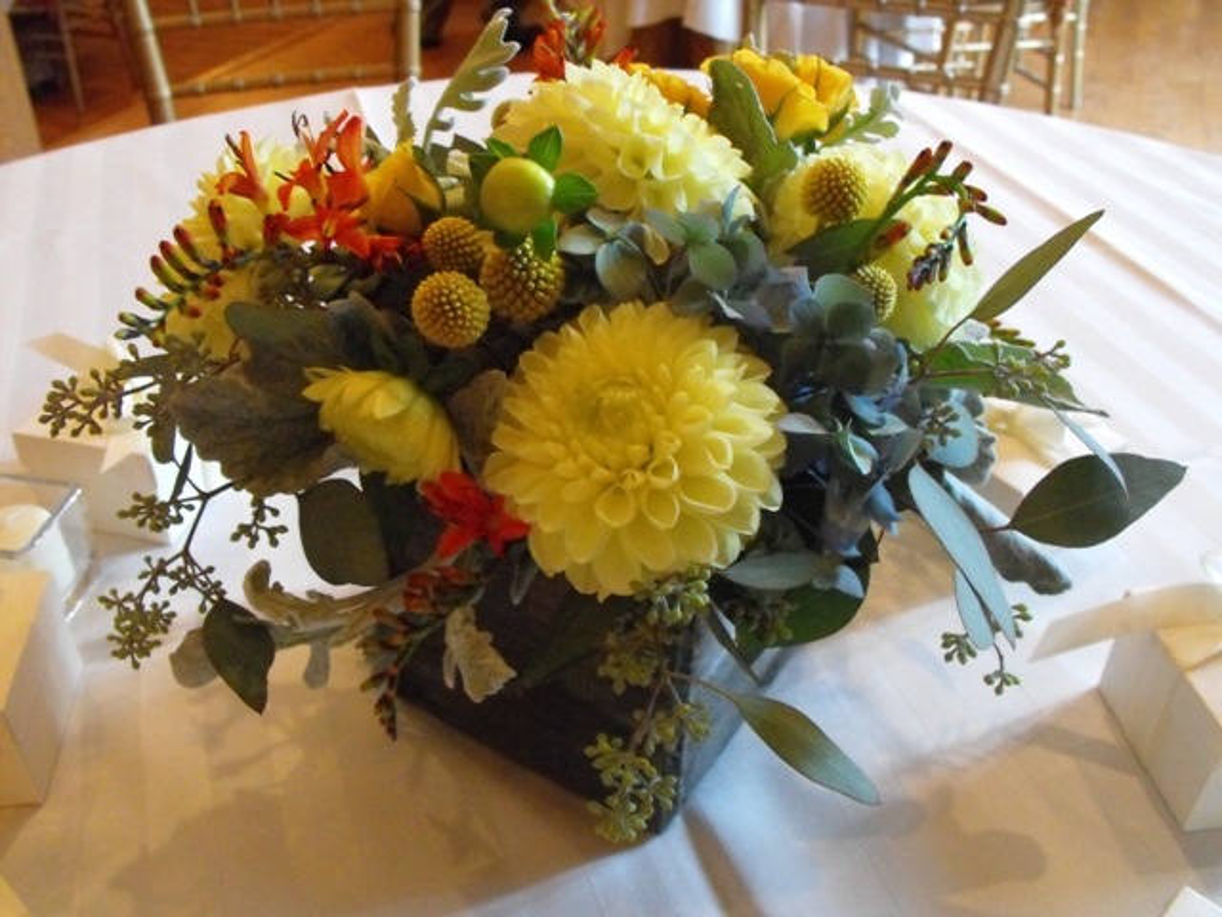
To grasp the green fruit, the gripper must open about 2.7 centimeters.
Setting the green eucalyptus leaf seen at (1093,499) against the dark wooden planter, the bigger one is the dark wooden planter.
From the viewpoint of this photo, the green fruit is 58.9 centimeters away.
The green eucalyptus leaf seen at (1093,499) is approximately 3.3 centimeters in width.
